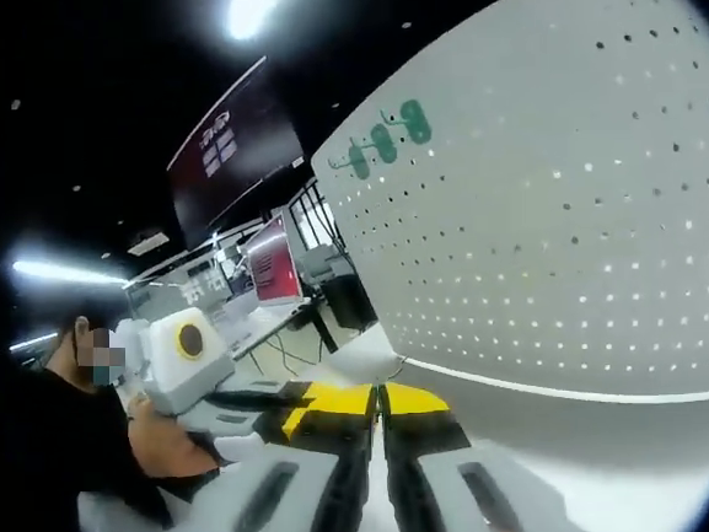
1. I'm trying to figure out if point (x=420, y=235) or point (x=488, y=261) is closer to the camera. Which? Reply in plain English.
I'd say point (x=488, y=261).
2. How far into the scene is point (x=408, y=259), counting from the camera? I need it in centimetres. Reply in plain English.
Somewhere near 30.5 centimeters.
3. I want the depth gap: how far behind point (x=223, y=345) is point (x=422, y=293)? I need it in centimetres. Reply in plain English.
Approximately 12.8 centimeters.
4. Distance between point (x=408, y=259) and point (x=488, y=261) please
I need it in centimetres. Reply in plain English.
About 10.7 centimeters apart.
5. camera to point (x=527, y=354) distance pls
I need it in centimetres. Reply in plain English.
Depth: 21.3 centimeters.
6. Is point (x=202, y=418) less than 32 centimeters from the camera? Return a boolean.
true
